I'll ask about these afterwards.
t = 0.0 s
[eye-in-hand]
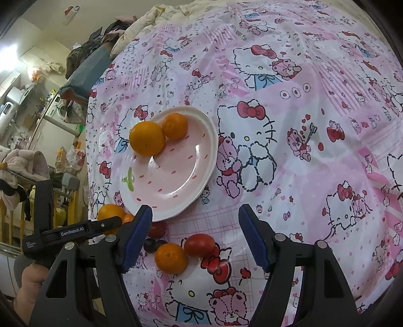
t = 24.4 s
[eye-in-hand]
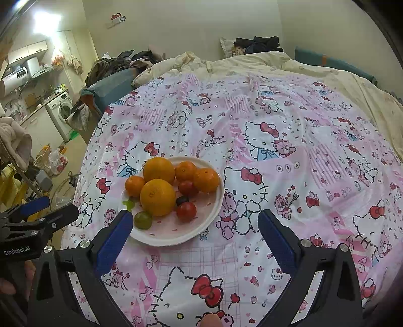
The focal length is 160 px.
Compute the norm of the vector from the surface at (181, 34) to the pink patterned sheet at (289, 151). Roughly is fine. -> The surface at (181, 34) and the pink patterned sheet at (289, 151) sit about 1.57 m from each other.
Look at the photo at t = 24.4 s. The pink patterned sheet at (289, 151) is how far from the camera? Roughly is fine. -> The pink patterned sheet at (289, 151) lies at roughly 0.29 m from the camera.
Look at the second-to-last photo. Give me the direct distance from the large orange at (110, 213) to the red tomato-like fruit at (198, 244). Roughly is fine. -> Between the large orange at (110, 213) and the red tomato-like fruit at (198, 244), the distance is 0.16 m.
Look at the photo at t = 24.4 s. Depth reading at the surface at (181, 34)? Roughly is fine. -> From where the picture was taken, the surface at (181, 34) is about 1.12 m away.
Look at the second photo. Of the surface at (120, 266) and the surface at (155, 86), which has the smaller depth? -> Depth-wise, of the surface at (120, 266) and the surface at (155, 86), the nearer is the surface at (120, 266).
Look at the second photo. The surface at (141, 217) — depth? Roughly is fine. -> The surface at (141, 217) lies at roughly 0.24 m from the camera.
